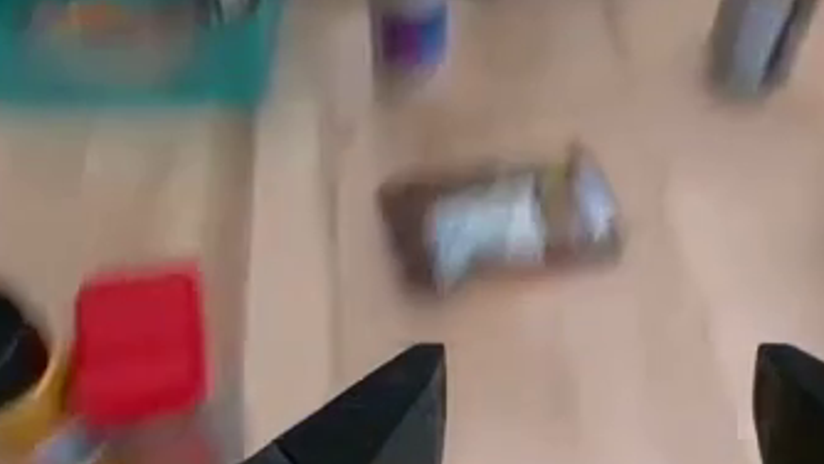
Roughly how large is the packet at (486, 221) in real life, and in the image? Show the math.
True size ~ 12.3 cm
Endpoints: (392, 240), (612, 196)
Size in the image = sqrt((612 - 392)**2 + (240 - 196)**2) = 224 px
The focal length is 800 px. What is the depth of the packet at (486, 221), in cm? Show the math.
Depth = focal length * true size / size in the image = 800 * 12.3 / 224 = 43.9 cm
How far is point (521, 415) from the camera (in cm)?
38.0
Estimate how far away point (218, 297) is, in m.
0.41
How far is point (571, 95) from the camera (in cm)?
51.0
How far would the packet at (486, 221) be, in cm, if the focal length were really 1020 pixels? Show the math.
Depth = focal length * true size / size in the image = 1020 * 12.3 / 224 = 56.0 cm
